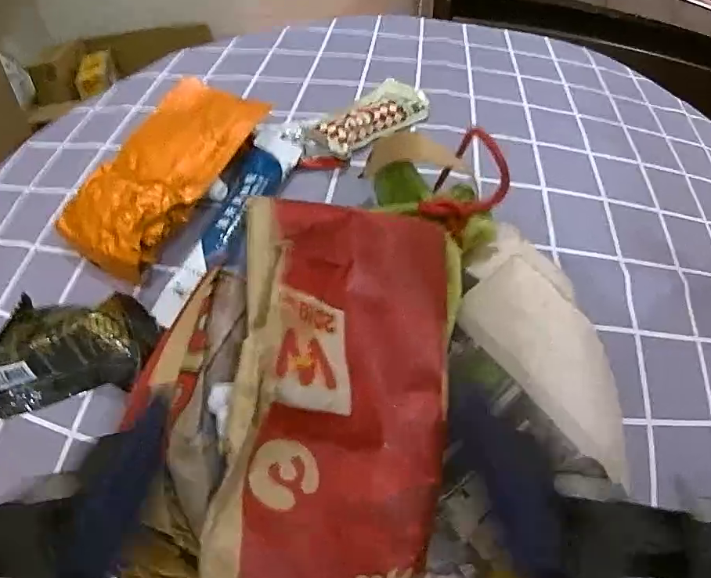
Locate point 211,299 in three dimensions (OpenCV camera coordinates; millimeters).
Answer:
(-33, 3, 108)

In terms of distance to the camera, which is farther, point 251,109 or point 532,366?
point 251,109

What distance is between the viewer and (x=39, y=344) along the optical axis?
0.140 meters

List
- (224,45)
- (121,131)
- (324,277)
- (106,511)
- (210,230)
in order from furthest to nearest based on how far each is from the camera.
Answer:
(224,45), (121,131), (210,230), (324,277), (106,511)

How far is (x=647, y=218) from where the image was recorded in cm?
20.7

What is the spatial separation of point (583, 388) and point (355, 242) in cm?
7.3

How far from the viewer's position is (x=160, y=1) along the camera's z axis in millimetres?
977

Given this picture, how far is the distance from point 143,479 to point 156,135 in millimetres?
170

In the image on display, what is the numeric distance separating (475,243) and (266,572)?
109 mm

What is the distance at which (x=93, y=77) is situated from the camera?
94.7 centimetres

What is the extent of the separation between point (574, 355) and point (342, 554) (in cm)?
8.0

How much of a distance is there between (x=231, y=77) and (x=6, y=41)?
1342 millimetres

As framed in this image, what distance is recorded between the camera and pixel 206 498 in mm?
87

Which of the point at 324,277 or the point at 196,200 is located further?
the point at 196,200

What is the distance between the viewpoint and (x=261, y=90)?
26.7 centimetres

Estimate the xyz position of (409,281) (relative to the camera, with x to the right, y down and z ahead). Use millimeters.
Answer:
(14, -2, 124)

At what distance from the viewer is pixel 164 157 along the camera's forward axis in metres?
0.194

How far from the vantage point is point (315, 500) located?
94 millimetres

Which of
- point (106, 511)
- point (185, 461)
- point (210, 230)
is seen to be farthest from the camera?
point (210, 230)

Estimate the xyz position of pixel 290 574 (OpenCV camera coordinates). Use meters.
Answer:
(-0.012, 0.057, 0.084)

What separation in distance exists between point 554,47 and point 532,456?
0.337 meters

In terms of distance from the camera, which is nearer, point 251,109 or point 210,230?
point 210,230

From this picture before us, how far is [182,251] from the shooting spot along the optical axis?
19.1cm
